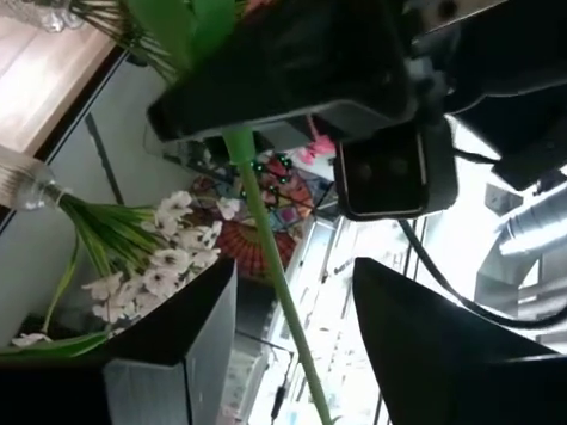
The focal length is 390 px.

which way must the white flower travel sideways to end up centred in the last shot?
Right.

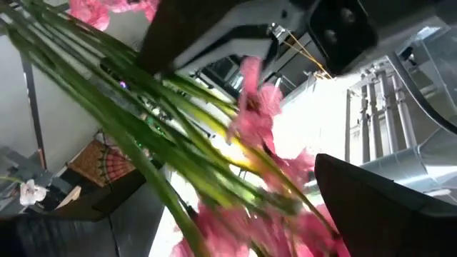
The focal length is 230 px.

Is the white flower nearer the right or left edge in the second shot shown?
Left.

